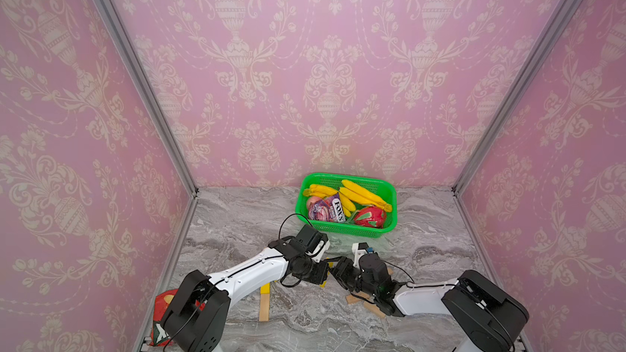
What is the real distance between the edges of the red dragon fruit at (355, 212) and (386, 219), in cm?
11.5
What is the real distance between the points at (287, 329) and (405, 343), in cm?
35.9
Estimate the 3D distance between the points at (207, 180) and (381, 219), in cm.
77.0
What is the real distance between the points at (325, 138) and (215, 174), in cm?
51.0
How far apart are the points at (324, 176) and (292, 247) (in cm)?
56.1
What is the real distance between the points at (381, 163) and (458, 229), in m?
0.401
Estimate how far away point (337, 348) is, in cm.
82.0
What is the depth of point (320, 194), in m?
1.126
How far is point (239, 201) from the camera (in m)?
1.192
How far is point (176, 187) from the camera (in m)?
1.144
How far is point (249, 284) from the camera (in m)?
0.534
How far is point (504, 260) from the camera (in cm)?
98.3
